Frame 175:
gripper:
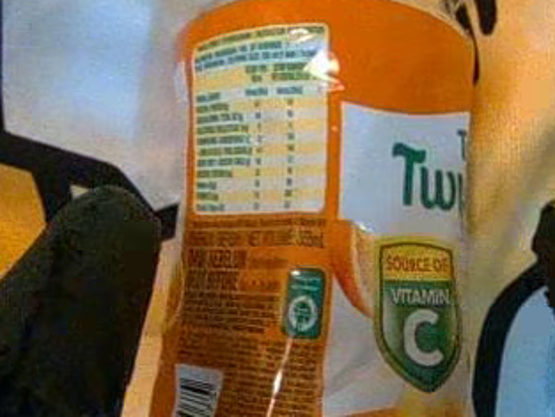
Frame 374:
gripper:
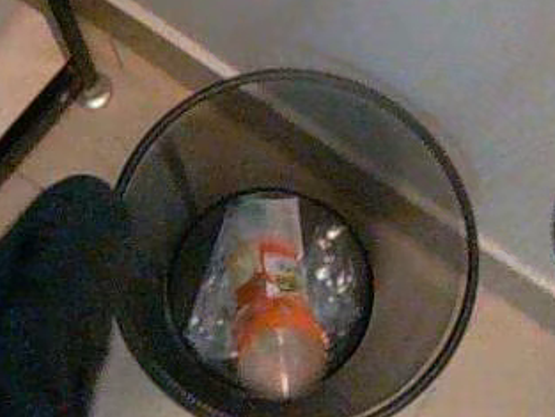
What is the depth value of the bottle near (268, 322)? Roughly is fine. 0.58 m
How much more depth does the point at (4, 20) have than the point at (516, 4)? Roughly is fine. 0.36 m
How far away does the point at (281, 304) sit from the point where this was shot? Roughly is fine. 0.60 m
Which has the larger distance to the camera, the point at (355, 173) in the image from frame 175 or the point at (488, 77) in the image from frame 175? the point at (488, 77) in the image from frame 175
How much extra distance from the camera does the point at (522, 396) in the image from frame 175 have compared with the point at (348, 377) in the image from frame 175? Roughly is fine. 0.04 m
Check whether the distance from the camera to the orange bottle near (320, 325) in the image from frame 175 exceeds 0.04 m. yes
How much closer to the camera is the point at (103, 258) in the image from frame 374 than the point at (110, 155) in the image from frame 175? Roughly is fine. 0.05 m
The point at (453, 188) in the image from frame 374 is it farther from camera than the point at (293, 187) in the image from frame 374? no
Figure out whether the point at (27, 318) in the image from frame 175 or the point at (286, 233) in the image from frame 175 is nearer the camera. the point at (27, 318) in the image from frame 175
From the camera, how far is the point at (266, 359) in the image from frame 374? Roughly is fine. 0.56 m
